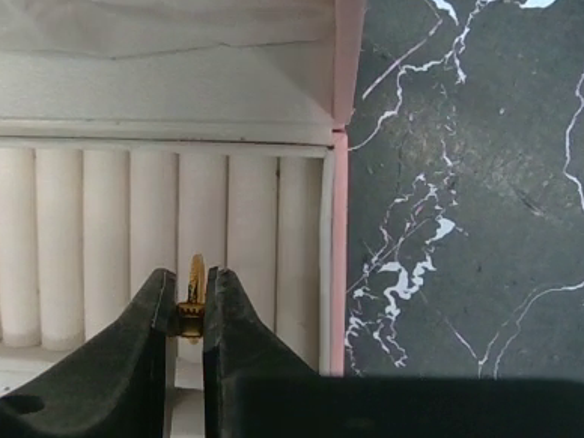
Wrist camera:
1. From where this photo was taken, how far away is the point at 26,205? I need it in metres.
0.175 metres
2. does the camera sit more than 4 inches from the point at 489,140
yep
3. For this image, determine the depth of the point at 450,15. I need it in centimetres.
22.4 centimetres
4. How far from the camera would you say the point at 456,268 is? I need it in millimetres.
238 millimetres
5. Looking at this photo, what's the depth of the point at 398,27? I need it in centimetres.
22.6 centimetres
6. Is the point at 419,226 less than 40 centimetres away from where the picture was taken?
yep
